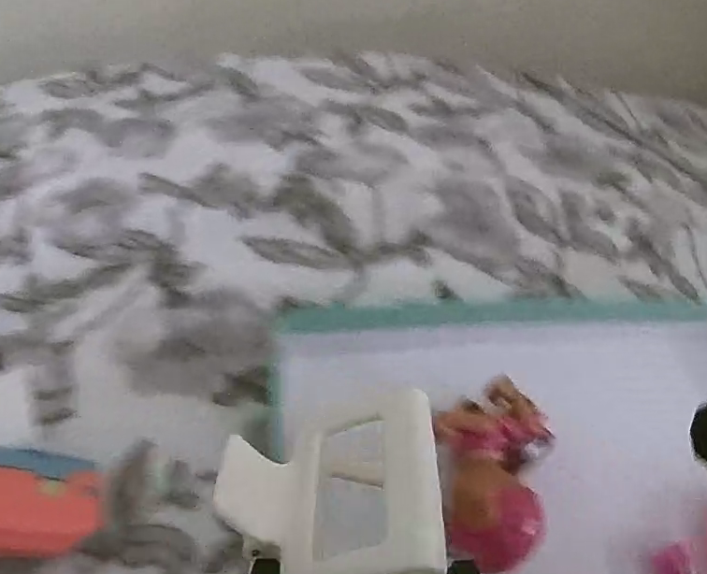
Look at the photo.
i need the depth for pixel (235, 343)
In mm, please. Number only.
261
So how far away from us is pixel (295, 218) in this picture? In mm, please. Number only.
310
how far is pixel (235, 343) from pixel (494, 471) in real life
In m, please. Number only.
0.132
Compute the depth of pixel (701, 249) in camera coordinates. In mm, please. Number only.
345
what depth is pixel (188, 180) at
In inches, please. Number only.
13.1
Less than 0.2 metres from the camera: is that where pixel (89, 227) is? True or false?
false
